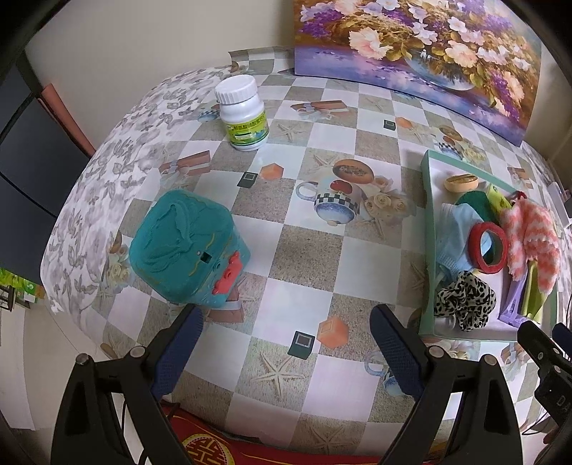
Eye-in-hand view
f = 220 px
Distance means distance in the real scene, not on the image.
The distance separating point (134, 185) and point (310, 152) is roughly 29.2 centimeters.
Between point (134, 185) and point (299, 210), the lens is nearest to point (299, 210).
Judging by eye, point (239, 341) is 20.0 centimeters from the camera.
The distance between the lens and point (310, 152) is 27.9 centimeters.
